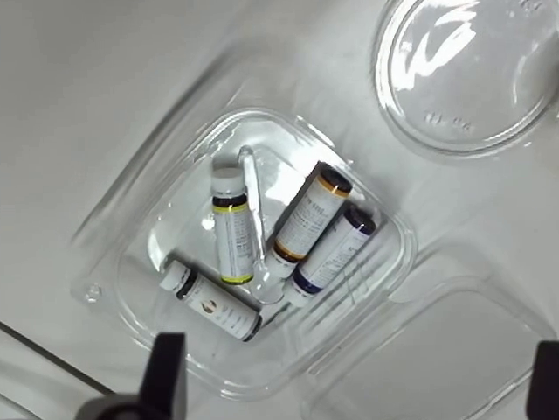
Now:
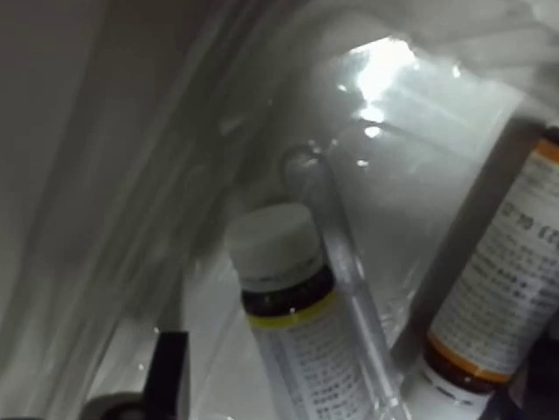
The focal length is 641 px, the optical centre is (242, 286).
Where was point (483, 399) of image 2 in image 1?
[293, 265]
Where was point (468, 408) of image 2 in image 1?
[286, 268]
